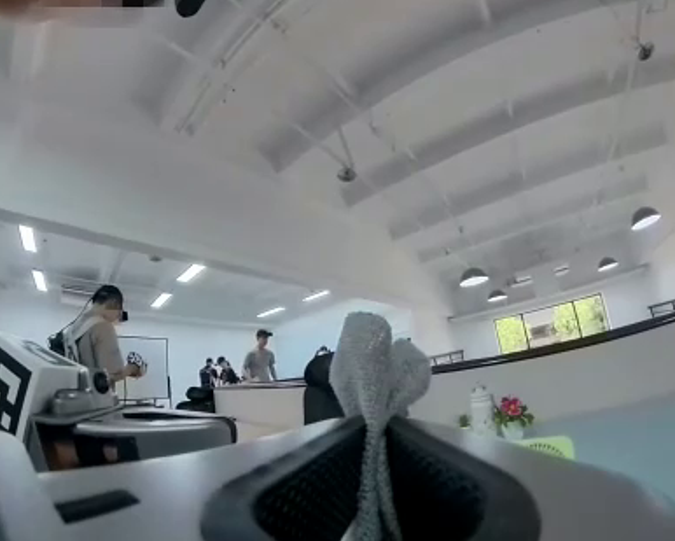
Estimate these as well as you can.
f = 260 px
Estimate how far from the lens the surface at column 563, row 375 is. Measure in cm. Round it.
It's 66 centimeters away.
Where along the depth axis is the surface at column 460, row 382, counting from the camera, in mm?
898 millimeters or so.
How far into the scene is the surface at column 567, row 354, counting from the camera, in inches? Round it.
It's about 26 inches away.
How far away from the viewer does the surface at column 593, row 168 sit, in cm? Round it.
It's roughly 307 centimeters from the lens.
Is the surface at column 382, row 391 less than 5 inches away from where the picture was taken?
yes
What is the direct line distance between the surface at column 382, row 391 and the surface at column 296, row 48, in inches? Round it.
Roughly 109 inches.
